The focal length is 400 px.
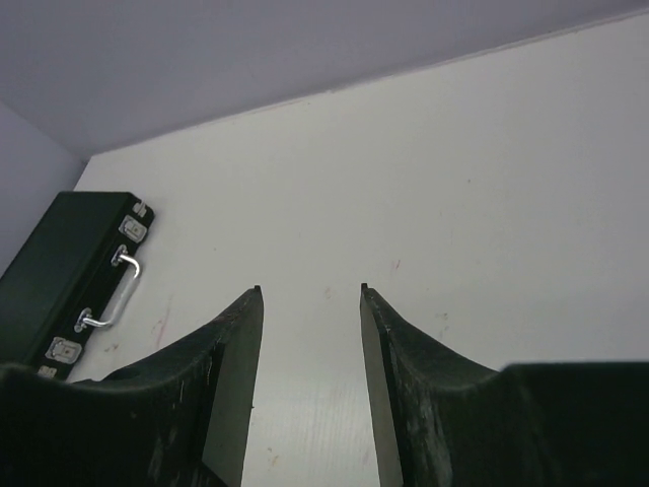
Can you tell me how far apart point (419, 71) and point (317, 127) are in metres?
0.169

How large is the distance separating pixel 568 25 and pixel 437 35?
0.165m

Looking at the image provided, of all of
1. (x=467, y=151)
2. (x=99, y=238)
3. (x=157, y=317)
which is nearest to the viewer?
(x=467, y=151)

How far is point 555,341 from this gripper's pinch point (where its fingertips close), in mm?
282

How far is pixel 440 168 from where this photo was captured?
47.6 cm

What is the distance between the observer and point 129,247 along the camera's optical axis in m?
0.619

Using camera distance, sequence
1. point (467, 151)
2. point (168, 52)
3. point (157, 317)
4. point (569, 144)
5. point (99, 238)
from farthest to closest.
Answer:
point (168, 52) → point (99, 238) → point (157, 317) → point (467, 151) → point (569, 144)

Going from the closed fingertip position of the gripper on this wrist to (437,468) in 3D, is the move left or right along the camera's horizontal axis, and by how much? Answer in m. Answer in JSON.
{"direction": "right", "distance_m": 0.023}

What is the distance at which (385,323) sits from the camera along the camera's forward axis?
0.106m

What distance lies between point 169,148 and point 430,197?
1.731ft

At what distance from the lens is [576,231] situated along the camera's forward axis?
37.5cm

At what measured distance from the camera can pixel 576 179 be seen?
0.401 metres

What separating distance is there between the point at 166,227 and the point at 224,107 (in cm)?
24.7

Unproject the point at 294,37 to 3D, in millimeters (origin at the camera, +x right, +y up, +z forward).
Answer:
(-48, 305, 578)

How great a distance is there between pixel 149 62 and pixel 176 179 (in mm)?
192

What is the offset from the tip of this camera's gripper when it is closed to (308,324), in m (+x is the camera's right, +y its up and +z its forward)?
(-0.015, -0.067, 0.294)

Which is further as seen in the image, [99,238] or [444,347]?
[99,238]

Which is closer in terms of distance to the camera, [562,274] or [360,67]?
[562,274]

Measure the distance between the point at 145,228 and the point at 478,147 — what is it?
0.508 meters

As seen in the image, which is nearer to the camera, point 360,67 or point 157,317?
point 157,317

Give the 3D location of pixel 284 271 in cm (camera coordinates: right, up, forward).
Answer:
(-5.3, -3.2, 49.5)

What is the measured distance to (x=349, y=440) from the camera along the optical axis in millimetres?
365

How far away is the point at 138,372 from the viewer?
0.075 meters

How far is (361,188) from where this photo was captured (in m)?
0.511

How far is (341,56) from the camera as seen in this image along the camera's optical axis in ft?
1.963

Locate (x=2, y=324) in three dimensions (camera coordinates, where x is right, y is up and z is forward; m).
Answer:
(-0.473, -0.114, 0.573)

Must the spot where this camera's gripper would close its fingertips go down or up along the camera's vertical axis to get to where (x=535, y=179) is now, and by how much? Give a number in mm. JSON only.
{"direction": "up", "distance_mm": 90}
